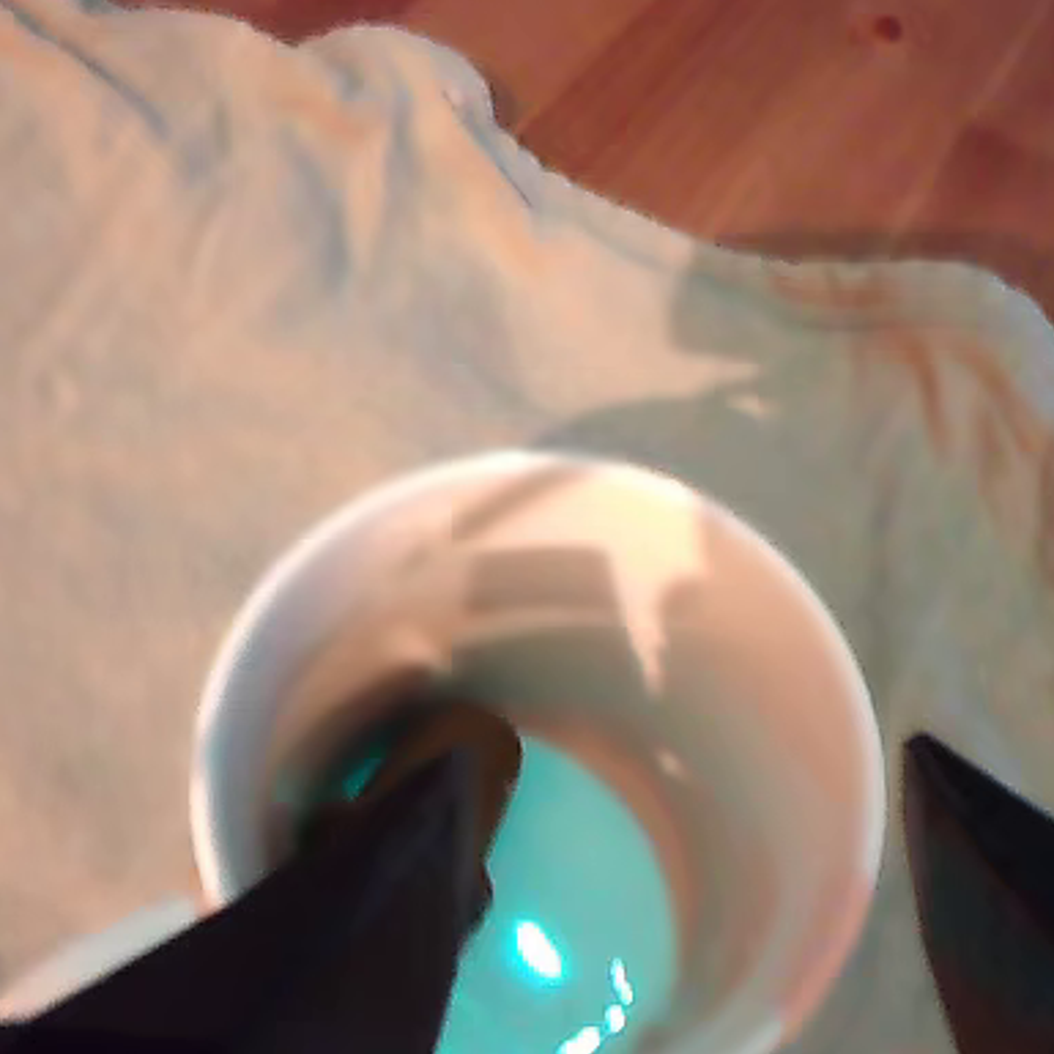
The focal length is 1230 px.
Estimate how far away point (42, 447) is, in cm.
23.5
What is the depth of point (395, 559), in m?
0.16
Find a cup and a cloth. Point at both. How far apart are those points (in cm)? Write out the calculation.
Cup: at (581, 592), depth ≈ 18.2 cm
Cloth: at (124, 288), depth ≈ 25.5 cm
Gap across the image ≈ 11.3 cm
Depth gap = 25.5 - 18.2 = 7.3 cm
Straight-line distance = sqrt(gap across the image^2 + depth gap^2) = sqrt(11.3^2 + 7.3^2) = 13.5 cm
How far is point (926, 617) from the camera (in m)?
0.25
